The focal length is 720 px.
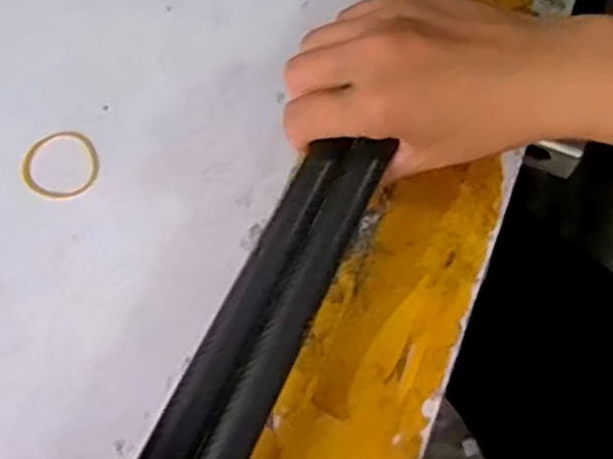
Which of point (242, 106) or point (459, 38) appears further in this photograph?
point (242, 106)

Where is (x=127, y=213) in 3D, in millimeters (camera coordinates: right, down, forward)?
(-95, -9, 378)

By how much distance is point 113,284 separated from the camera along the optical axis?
367mm

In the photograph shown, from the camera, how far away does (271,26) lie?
40.3 centimetres

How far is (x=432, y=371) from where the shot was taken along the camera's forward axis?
352mm

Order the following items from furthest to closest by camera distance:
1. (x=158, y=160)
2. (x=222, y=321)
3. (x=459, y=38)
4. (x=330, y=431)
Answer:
(x=158, y=160) > (x=330, y=431) > (x=222, y=321) > (x=459, y=38)

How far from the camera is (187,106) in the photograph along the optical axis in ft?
1.286

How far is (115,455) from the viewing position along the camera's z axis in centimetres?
34.9

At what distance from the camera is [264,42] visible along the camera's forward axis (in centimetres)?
40.1

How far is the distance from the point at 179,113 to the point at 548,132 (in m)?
0.198

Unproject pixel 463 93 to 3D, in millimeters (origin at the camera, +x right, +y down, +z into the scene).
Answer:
(63, -55, 285)

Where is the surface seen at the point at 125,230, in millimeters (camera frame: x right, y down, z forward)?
(-95, 0, 375)

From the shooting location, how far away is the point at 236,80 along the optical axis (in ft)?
1.297

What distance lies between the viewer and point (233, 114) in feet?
1.277

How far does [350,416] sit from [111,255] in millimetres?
143

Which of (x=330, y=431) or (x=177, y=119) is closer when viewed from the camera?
(x=330, y=431)

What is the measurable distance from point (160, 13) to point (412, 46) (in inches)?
7.21

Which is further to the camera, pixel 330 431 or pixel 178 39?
pixel 178 39

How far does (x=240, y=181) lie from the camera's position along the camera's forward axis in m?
0.376

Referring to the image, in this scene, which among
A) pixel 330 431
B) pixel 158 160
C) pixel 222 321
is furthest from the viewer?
pixel 158 160

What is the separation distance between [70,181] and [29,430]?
12.4cm

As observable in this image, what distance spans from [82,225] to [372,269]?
0.153 metres

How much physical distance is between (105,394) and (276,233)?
0.117 meters
